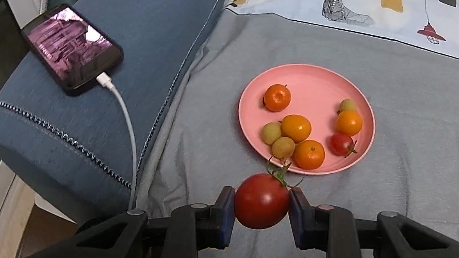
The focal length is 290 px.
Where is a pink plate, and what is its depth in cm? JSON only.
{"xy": [317, 90], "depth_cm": 46.4}
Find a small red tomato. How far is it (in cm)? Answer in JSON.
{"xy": [341, 143], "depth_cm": 38.8}
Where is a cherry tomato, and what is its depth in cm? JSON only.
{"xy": [276, 99], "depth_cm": 42.3}
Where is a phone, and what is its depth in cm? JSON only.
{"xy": [70, 46], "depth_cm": 26.6}
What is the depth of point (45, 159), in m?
0.210
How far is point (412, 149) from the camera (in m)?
0.410
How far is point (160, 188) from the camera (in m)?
0.346
